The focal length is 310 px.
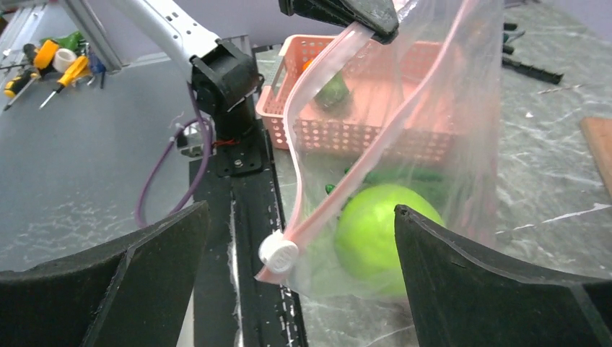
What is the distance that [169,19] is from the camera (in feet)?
1.341

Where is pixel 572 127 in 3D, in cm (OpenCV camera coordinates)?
(42.1, -7.2, 49.9)

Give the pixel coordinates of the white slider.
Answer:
[278,253]

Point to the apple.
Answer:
(382,231)

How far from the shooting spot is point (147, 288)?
0.095m

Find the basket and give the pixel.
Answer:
[361,108]

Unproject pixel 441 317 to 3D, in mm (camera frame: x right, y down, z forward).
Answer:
(39, 44, 94)

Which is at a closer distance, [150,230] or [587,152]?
[150,230]

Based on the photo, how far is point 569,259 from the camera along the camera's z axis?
378mm

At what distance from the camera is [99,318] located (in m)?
0.074

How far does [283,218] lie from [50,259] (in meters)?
0.319

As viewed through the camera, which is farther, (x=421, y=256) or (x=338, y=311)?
(x=338, y=311)

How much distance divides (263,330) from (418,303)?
0.940ft

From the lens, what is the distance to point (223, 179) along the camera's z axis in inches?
18.79

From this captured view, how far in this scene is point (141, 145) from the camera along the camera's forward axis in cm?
53.3

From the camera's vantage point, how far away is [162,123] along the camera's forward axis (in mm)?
560

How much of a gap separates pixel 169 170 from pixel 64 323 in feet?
1.531

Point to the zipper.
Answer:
(291,110)

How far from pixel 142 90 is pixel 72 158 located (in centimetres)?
18.5

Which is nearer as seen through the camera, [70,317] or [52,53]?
[70,317]

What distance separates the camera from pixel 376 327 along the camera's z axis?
1.143ft
